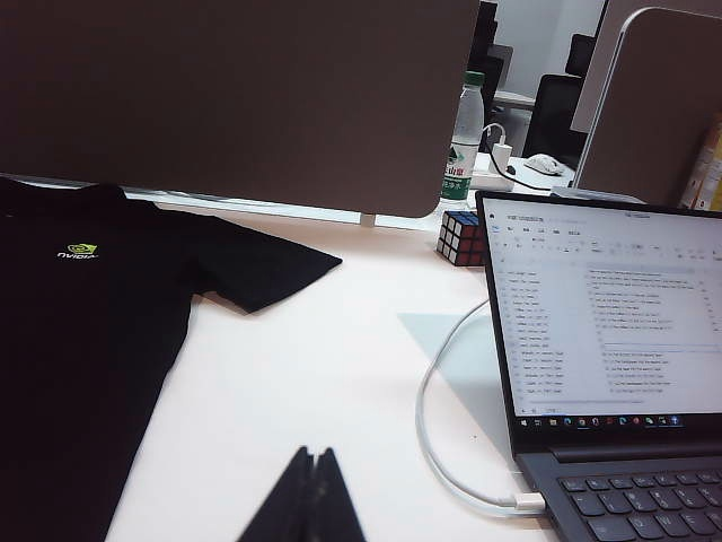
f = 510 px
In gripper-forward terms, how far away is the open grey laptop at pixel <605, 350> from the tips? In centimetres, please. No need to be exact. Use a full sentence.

The axial distance from the jaws to the open grey laptop at pixel <605, 350> is 25cm.

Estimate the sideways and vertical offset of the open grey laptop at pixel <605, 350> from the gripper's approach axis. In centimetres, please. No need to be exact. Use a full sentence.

In the gripper's frame, pointing the fingers straight at the open grey laptop at pixel <605, 350> calls for a shift of 19cm right and 18cm down.

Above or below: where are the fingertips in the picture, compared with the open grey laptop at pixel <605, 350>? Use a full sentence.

In the picture, the fingertips are below the open grey laptop at pixel <605, 350>.

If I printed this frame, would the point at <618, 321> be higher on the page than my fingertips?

Yes.

